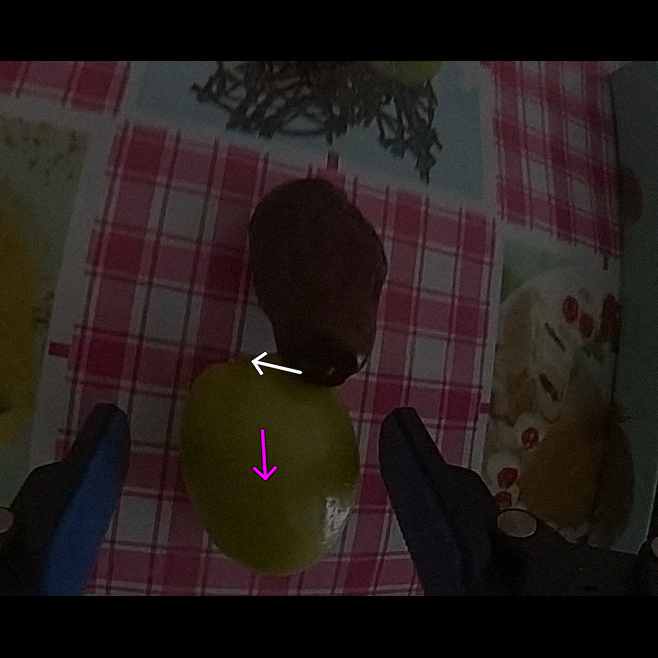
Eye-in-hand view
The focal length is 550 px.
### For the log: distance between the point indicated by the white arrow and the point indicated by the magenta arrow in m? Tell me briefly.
It comes to 0.024 m.

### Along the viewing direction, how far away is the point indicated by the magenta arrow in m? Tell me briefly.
It's roughly 0.104 m from the lens.

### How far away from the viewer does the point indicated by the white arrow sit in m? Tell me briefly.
Approximately 0.111 m.

